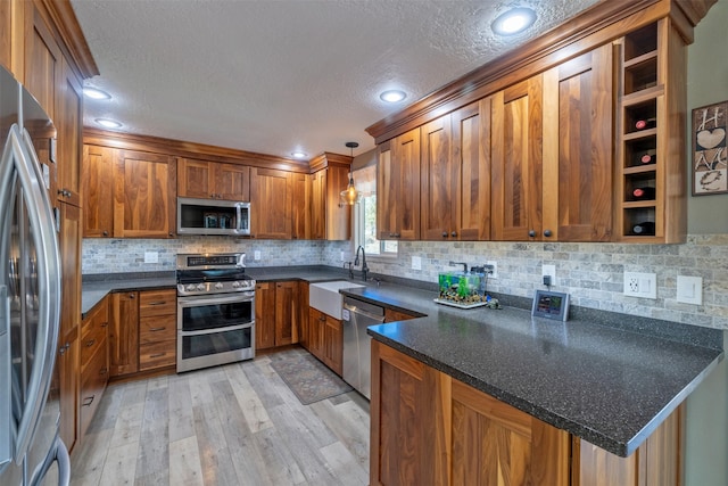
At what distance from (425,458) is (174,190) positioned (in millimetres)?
3431

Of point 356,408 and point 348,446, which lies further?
point 356,408

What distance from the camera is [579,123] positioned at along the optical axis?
1497 millimetres

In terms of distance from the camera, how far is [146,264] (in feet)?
11.8

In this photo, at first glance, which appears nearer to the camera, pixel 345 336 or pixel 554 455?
pixel 554 455

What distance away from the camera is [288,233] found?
416 cm

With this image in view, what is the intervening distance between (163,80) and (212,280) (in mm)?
2088

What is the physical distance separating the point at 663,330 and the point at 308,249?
3.87 m

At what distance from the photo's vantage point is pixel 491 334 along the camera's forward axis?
154cm

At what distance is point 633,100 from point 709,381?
46.8 inches

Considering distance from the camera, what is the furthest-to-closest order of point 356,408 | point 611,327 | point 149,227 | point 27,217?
1. point 149,227
2. point 356,408
3. point 611,327
4. point 27,217

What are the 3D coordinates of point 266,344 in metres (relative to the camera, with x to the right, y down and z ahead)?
(-1.11, 1.16, 3.71)

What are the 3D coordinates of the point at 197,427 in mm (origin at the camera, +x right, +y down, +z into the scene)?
(-1200, 1327, 2330)

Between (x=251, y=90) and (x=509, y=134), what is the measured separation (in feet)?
5.54

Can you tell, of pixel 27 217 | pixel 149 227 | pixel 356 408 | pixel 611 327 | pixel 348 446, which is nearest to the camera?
pixel 27 217

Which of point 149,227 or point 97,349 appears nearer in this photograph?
point 97,349

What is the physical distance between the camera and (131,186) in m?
3.27

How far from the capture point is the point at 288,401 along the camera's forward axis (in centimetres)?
271

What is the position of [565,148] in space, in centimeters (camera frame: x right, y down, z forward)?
(97, -45, 155)

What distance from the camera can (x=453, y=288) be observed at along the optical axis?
7.42 ft

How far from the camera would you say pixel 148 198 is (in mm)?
3348

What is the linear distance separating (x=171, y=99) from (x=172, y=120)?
49 cm

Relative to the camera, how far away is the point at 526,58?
1.70 metres
